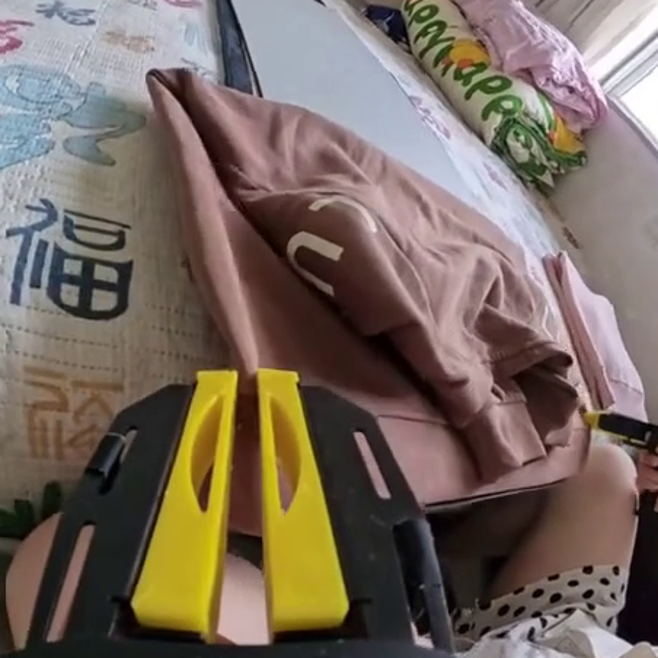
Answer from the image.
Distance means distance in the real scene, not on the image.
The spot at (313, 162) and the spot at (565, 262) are 86 cm apart.
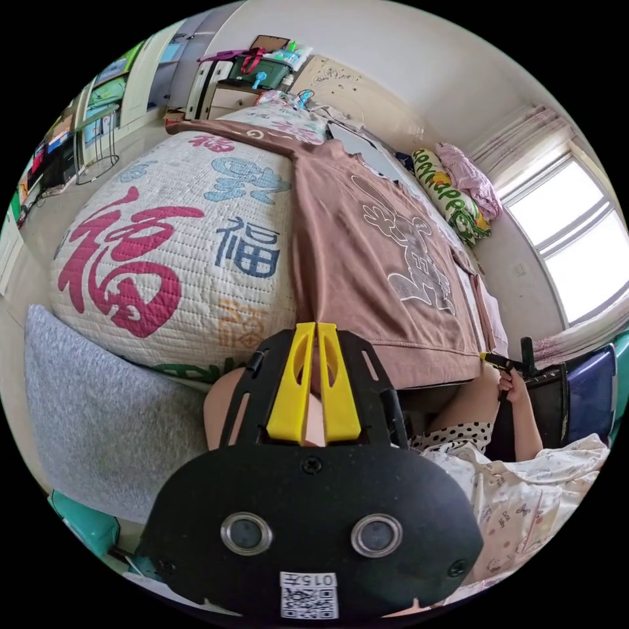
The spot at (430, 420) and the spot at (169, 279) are 96 cm apart.
